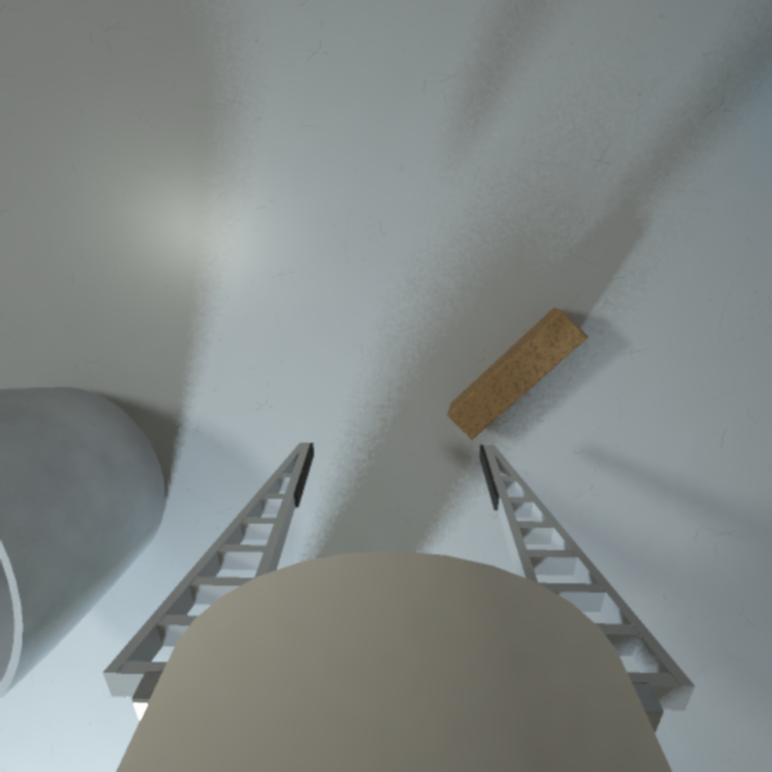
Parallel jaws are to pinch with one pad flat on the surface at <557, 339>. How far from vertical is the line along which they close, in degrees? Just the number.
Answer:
0
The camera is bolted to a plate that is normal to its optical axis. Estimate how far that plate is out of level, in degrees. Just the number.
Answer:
16
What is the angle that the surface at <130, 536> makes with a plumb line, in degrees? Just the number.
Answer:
9
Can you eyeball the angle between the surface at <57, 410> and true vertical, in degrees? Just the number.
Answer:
9
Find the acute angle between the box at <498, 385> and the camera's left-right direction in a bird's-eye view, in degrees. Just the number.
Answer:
46
